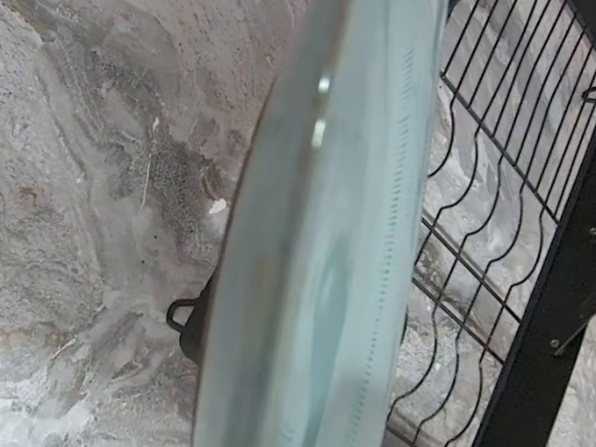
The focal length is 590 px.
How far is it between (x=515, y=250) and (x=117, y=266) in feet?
1.148

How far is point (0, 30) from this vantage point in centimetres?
27.0

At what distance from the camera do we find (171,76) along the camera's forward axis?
33.2 cm

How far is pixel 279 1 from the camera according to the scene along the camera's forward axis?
375 mm

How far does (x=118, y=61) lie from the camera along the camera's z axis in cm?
31.0

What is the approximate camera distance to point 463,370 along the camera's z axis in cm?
50.0

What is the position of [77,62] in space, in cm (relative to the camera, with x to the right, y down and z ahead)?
(-11.8, -7.9, 29.6)

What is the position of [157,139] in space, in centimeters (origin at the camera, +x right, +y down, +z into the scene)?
(-8.2, -4.5, 32.9)

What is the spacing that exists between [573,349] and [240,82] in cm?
31.9

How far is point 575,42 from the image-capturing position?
56.1 centimetres

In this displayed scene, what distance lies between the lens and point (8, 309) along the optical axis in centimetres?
28.5

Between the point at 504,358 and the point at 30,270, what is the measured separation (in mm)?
388

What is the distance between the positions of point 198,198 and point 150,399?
11.2 centimetres

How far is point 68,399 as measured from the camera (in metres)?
0.309

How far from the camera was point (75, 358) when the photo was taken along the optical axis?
0.310 metres

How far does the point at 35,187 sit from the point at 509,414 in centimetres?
38.5

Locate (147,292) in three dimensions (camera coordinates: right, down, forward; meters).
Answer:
(-0.088, 0.037, 0.333)
